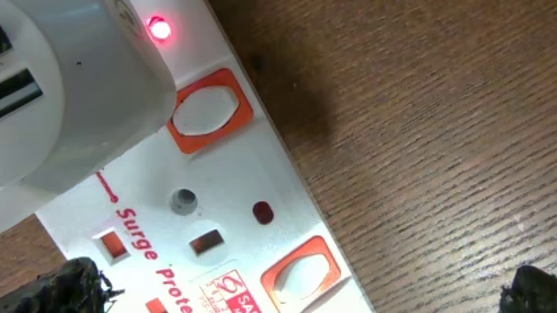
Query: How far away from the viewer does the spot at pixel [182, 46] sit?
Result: About 11.0 cm.
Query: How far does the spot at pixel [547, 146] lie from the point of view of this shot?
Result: About 14.3 cm.
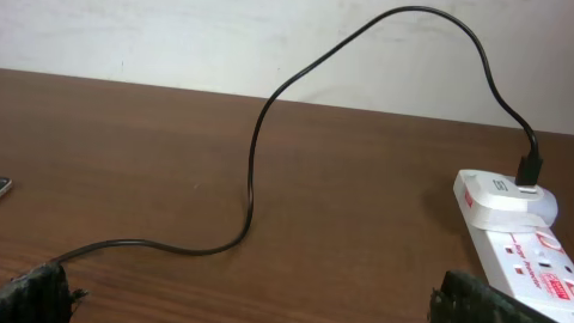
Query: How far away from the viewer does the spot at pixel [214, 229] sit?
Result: About 36.1 cm.
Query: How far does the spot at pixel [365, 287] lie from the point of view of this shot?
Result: About 32.2 cm.
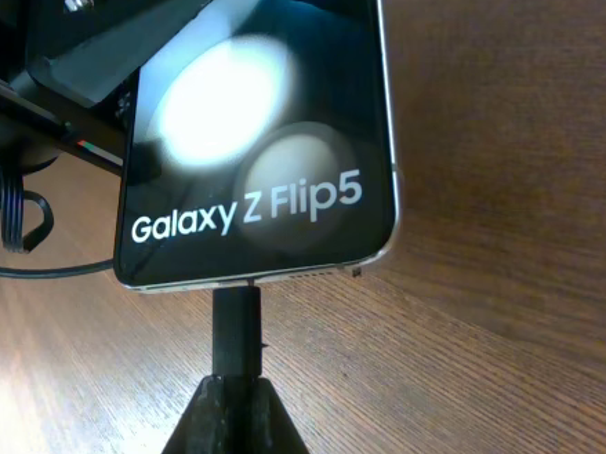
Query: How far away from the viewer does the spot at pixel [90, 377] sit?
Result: About 34.0 cm.
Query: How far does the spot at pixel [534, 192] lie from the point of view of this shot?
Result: About 18.9 cm.
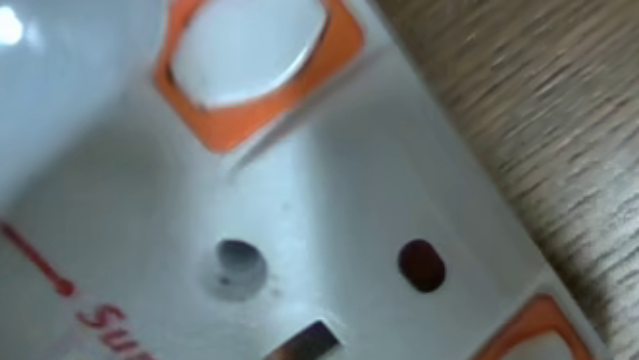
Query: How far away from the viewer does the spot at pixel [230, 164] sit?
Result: About 6.7 cm.
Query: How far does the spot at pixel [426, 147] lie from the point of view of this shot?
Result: About 7.0 cm.
